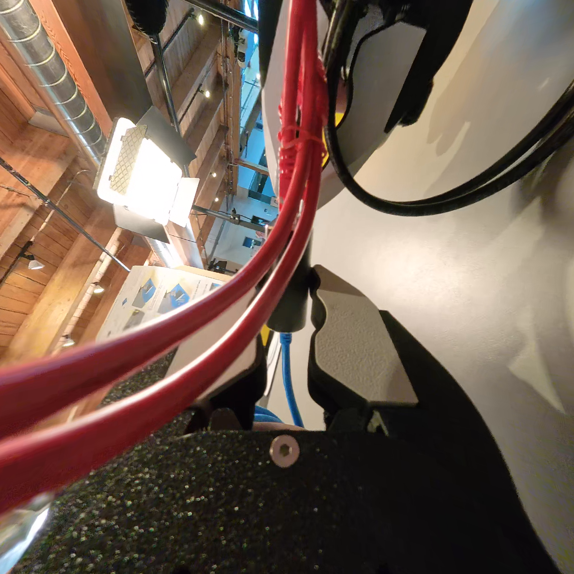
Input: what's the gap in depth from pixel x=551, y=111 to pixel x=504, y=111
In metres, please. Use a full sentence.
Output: Seen from the camera, pixel x=504, y=111 lies further off than pixel x=551, y=111 by about 0.034 m.
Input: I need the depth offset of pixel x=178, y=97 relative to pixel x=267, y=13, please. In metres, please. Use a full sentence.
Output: Behind pixel x=267, y=13, at a greater camera distance, sits pixel x=178, y=97, by 4.241 m.
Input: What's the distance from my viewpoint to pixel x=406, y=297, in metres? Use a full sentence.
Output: The z-distance from the camera to pixel x=406, y=297 is 0.172 m.
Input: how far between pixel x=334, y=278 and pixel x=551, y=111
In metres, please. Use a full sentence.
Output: Pixel x=551, y=111 lies at a distance from pixel x=334, y=278 of about 0.115 m.
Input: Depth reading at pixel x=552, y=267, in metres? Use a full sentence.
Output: Pixel x=552, y=267 lies at roughly 0.091 m from the camera.
